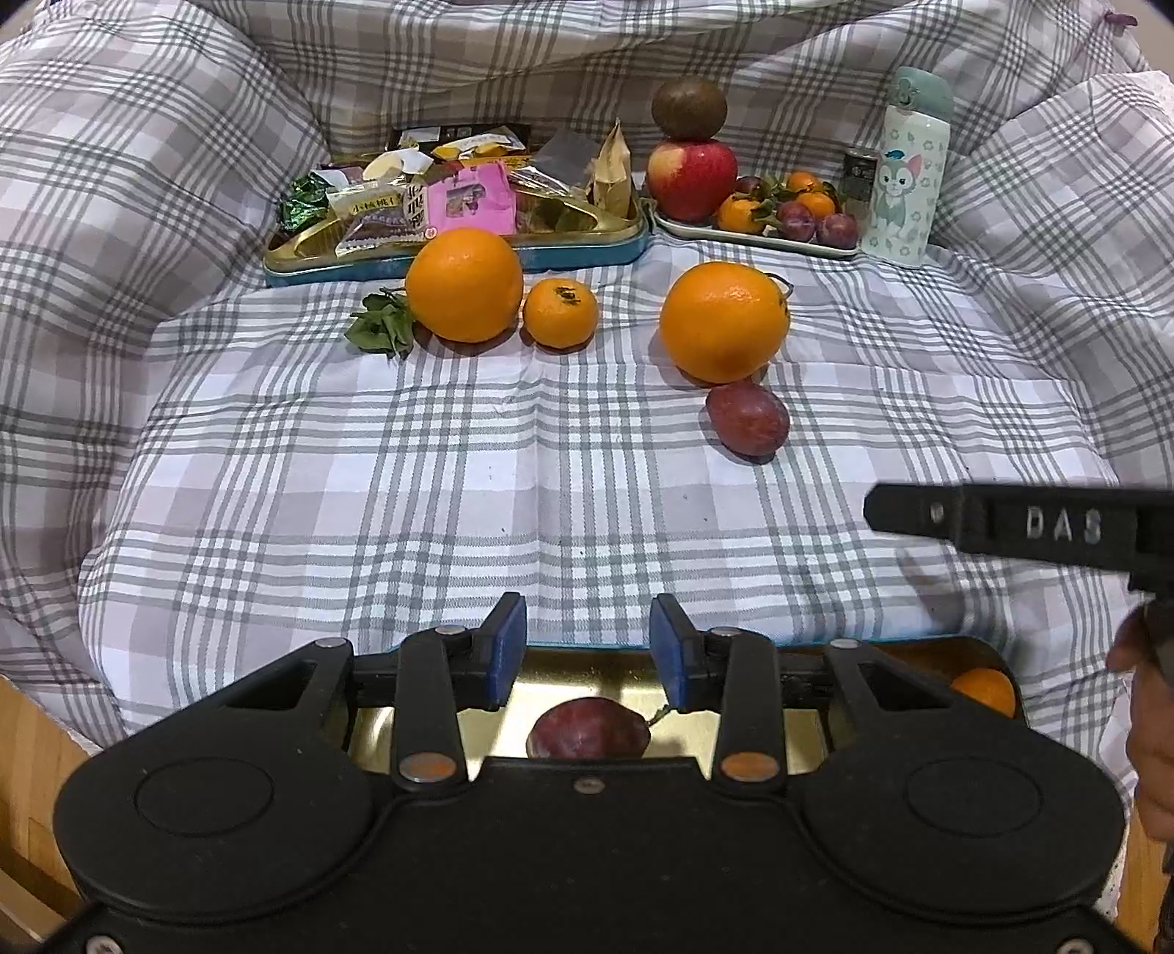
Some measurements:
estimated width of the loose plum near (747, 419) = 46 mm
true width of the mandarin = 45 mm
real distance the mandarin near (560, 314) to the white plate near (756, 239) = 210 mm
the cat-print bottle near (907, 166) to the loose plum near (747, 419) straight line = 331 mm
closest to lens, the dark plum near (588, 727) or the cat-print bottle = the dark plum
